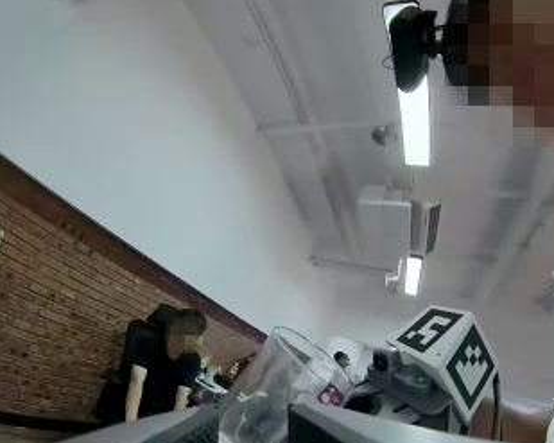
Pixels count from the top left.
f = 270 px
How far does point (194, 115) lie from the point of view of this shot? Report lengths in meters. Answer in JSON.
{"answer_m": 2.00}

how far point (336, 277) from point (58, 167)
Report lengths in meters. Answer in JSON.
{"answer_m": 4.62}

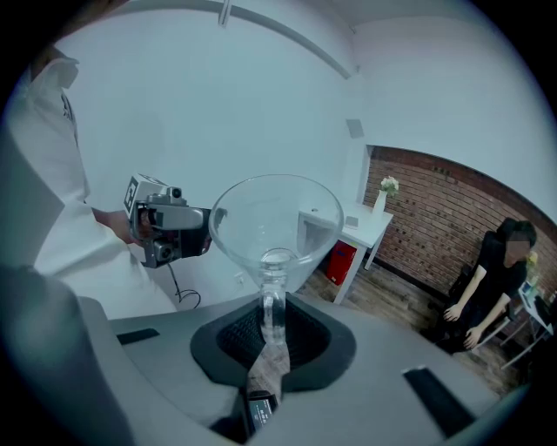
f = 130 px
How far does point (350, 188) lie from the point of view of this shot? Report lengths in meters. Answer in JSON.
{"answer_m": 1.32}

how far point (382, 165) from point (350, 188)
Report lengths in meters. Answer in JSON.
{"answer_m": 0.45}

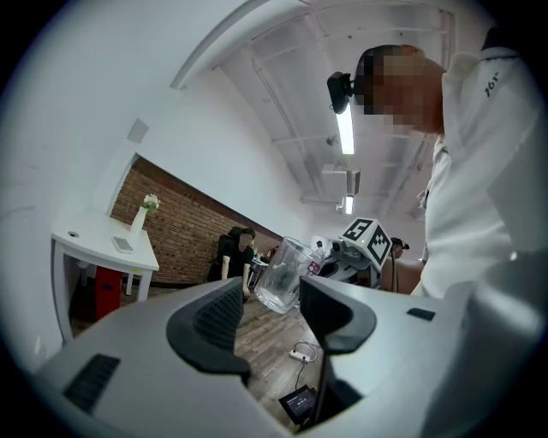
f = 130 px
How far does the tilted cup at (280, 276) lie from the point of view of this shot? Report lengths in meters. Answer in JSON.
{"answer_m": 0.18}

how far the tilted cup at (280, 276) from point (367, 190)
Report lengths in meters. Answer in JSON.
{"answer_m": 4.20}

